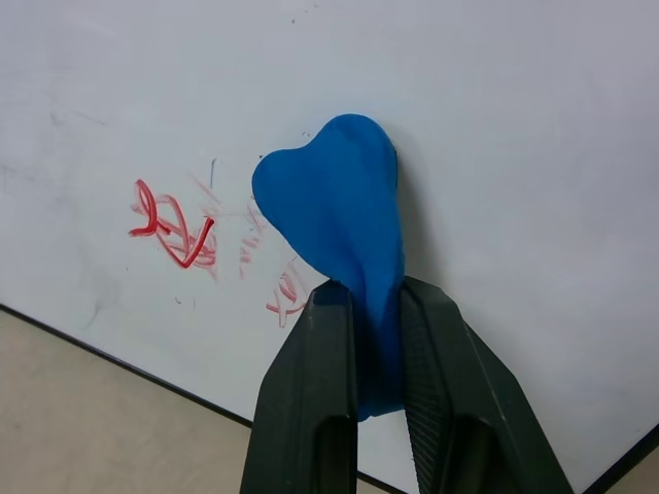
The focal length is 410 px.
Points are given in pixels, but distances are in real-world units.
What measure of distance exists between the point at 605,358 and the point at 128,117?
153 mm

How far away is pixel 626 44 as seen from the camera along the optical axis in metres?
0.079

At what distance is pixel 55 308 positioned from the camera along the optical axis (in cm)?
17.5

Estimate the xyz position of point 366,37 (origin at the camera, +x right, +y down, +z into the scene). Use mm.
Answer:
(10, -48, 92)

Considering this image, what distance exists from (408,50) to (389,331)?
6.3 cm

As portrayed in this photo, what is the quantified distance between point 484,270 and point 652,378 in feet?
0.182

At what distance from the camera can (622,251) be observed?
0.097 m

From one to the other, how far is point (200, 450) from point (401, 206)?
0.445ft

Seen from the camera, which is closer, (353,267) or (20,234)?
(353,267)

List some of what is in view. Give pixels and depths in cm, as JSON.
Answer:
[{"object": "blue eraser", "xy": [334, 211], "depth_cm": 9.1}, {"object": "red drawings", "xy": [170, 226], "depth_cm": 13.5}]

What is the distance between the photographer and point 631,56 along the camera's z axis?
0.262 ft

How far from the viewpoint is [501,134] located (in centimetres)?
9.3

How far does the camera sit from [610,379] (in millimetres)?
114

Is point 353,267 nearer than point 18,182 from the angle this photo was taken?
Yes

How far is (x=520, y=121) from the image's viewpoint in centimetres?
9.1

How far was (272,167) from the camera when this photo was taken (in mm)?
94

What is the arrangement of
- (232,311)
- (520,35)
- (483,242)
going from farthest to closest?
(232,311) > (483,242) > (520,35)

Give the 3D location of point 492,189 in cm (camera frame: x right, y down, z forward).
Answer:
(4.1, -1.4, 9.9)
